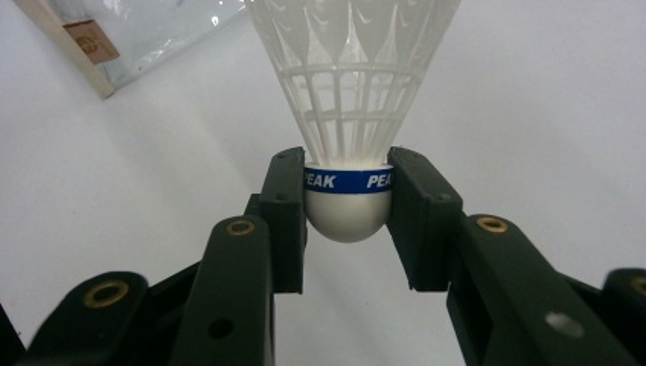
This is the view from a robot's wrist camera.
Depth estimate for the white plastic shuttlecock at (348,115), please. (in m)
0.089 metres
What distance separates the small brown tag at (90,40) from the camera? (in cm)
20.5 centimetres
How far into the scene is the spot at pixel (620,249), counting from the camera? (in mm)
208 millimetres
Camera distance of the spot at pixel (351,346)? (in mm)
204 millimetres
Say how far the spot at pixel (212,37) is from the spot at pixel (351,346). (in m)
0.240 metres
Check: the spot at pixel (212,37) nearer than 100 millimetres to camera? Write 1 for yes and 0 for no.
0
